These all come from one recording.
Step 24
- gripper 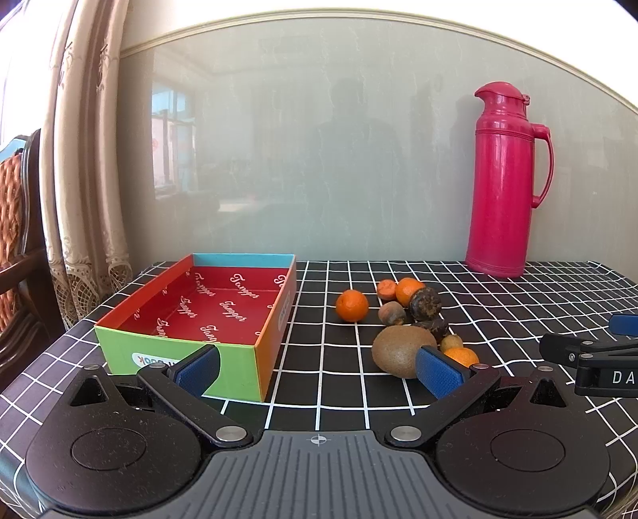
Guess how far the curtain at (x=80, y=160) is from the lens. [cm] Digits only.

45.3

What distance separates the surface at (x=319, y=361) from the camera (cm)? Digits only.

29.0

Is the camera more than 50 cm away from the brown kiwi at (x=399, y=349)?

nope

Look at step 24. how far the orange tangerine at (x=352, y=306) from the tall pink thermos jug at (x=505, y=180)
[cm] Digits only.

38.9

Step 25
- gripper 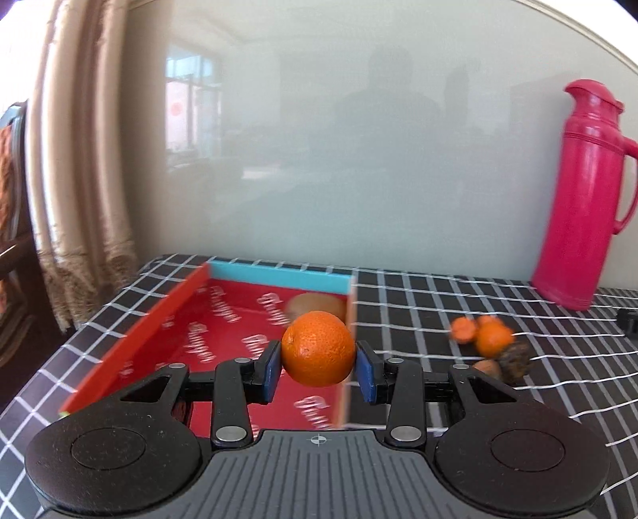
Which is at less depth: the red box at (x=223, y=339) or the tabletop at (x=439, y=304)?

red box

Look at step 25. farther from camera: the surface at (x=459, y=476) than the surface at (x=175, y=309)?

nope

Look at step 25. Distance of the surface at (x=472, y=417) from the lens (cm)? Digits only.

6.2

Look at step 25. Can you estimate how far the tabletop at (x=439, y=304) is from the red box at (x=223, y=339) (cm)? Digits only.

27.8

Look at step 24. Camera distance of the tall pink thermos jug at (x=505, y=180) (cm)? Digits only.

45.7

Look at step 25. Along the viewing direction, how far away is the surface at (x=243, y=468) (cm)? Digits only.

4.9

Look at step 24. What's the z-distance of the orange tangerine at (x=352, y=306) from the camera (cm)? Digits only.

35.3

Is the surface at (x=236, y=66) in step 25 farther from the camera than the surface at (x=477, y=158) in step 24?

nope

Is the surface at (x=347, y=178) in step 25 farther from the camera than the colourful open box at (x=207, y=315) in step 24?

yep

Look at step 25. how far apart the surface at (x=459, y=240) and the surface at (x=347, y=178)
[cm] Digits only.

22.0

